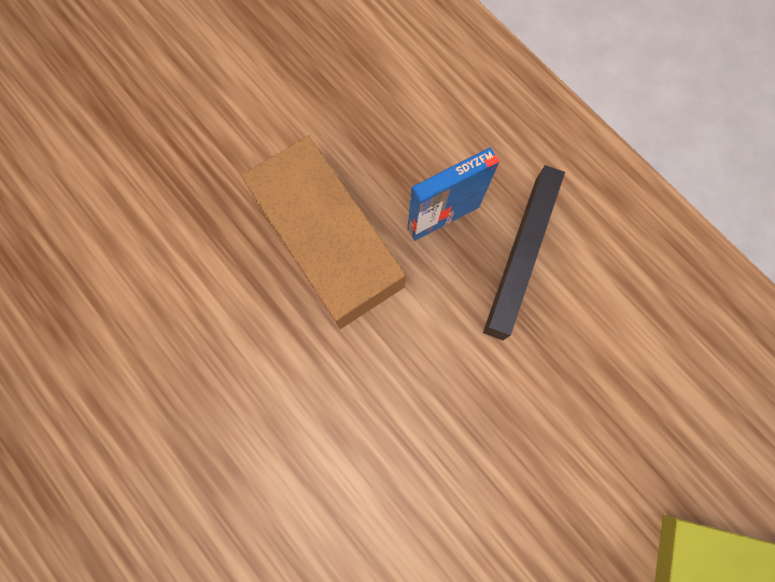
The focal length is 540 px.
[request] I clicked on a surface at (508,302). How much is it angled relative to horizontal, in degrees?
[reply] roughly 0 deg
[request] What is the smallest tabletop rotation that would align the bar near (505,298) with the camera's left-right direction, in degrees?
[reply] roughly 69 deg
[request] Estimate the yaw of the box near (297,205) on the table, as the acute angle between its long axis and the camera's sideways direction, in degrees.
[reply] roughly 56 deg
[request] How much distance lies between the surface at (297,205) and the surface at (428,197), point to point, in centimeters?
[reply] roughly 8 cm
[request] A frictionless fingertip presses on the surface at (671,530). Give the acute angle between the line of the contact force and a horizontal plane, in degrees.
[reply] roughly 2 deg
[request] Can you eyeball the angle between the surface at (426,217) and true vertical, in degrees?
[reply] roughly 0 deg
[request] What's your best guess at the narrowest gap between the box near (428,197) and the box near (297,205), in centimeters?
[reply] roughly 2 cm
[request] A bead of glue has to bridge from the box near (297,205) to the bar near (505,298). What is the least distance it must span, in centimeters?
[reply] roughly 5 cm
